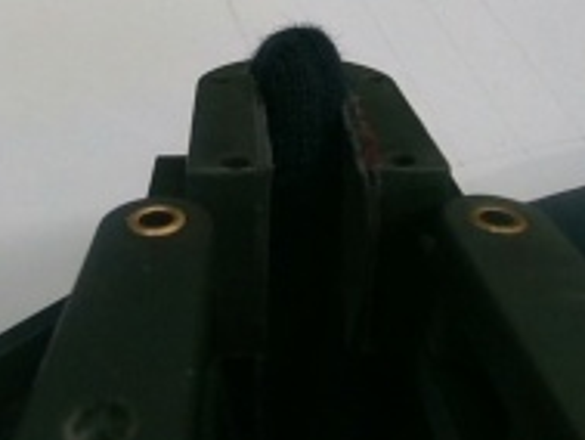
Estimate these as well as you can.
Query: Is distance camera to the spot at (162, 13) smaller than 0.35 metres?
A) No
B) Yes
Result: B
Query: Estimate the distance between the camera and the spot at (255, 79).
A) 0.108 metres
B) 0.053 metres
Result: A
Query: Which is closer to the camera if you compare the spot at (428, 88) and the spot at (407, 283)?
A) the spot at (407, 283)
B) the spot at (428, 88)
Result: A
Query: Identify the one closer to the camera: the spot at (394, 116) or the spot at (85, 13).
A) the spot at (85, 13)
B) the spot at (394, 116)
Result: B
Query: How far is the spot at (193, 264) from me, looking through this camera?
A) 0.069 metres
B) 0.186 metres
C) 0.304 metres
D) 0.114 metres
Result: A
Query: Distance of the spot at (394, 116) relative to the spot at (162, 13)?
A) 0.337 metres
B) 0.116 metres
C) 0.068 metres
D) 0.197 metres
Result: D
